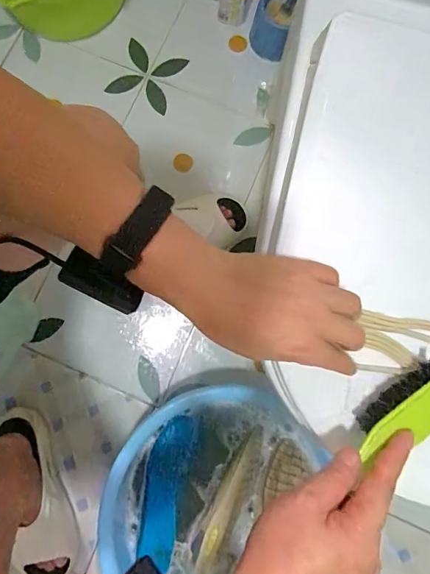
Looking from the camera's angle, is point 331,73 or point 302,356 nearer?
point 302,356

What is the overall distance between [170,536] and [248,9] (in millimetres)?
941

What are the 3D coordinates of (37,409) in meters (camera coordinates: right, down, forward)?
(-0.312, 0.196, 0.748)

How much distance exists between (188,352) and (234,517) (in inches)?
10.19

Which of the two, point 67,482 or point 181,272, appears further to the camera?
point 67,482

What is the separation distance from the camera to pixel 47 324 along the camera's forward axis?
0.757 metres

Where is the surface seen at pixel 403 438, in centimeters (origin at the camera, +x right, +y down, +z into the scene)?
(14.0, 10.6, 34.4)

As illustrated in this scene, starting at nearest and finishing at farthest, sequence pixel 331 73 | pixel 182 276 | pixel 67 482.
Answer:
pixel 182 276, pixel 331 73, pixel 67 482

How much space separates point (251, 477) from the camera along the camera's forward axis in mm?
714

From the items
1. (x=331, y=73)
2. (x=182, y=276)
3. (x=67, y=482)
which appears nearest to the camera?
(x=182, y=276)

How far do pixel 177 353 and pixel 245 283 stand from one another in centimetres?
49.6

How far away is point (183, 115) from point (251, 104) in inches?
5.72

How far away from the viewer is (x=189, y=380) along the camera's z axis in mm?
788

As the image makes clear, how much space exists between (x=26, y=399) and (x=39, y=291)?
7.29 inches

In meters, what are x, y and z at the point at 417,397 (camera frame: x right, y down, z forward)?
(0.157, 0.078, 0.352)

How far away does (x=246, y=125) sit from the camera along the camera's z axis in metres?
0.802

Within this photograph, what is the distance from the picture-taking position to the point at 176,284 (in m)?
0.307

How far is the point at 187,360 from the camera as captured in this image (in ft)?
2.598

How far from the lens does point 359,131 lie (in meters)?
0.470

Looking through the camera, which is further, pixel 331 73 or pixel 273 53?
pixel 273 53

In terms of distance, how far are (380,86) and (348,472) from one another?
36.4 centimetres

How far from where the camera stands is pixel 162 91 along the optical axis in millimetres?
812

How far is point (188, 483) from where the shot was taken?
0.718 meters
